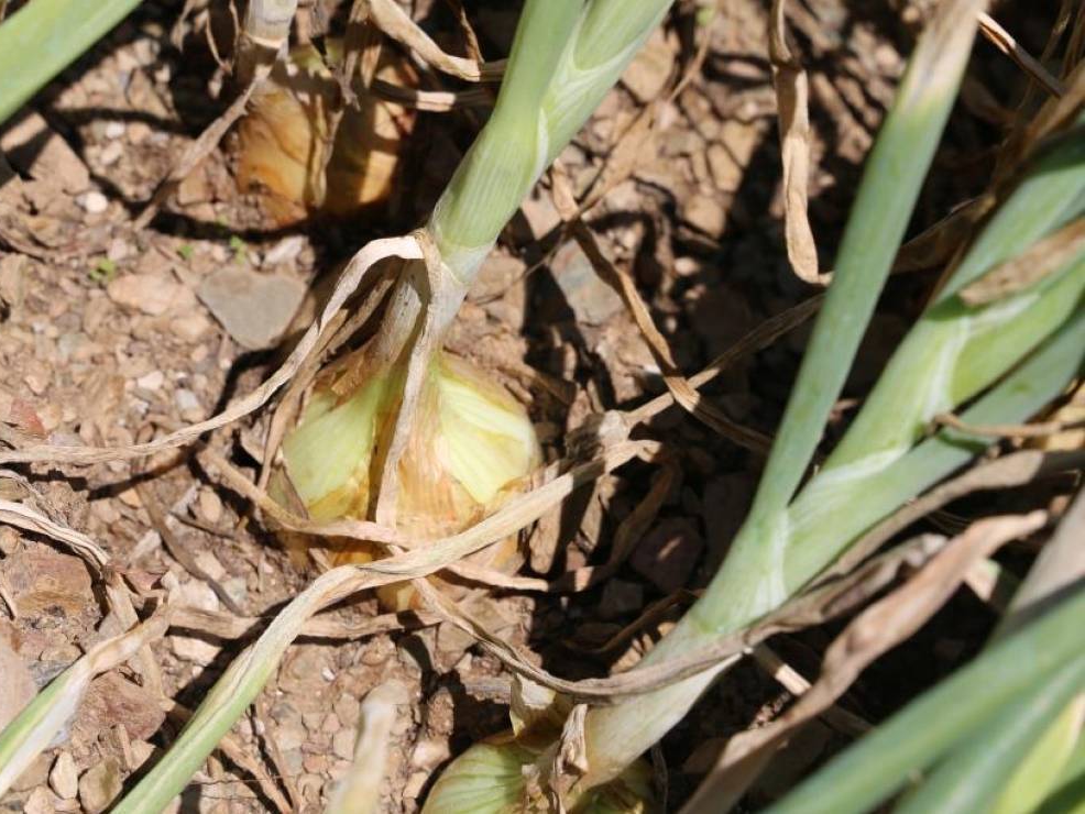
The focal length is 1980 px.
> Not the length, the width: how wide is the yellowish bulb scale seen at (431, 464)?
about 6.2 cm
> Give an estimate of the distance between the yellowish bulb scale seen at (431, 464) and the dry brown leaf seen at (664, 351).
about 6.2 cm
